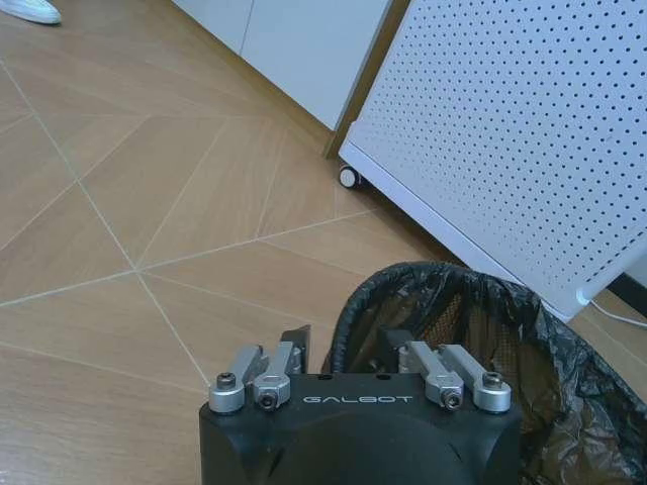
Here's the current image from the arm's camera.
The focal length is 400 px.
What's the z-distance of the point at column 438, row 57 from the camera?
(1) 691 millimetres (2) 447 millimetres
(1) 691 millimetres
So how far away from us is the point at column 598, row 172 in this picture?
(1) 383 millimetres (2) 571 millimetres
(2) 571 millimetres
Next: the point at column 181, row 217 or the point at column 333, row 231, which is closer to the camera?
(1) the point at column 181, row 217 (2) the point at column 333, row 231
(1) the point at column 181, row 217
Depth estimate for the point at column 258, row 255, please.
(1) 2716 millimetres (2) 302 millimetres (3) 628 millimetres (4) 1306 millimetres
(3) 628 millimetres
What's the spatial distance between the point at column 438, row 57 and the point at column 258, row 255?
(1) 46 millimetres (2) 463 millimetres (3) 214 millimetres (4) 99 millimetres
(2) 463 millimetres
